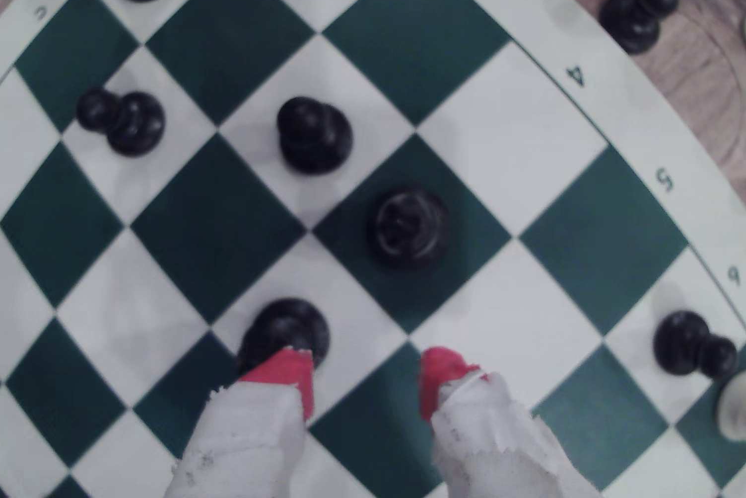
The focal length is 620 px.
Q1. Looking at the picture, what's the actual width of the black bishop (centimeters)?
A1. Around 1.8 cm, I'd say.

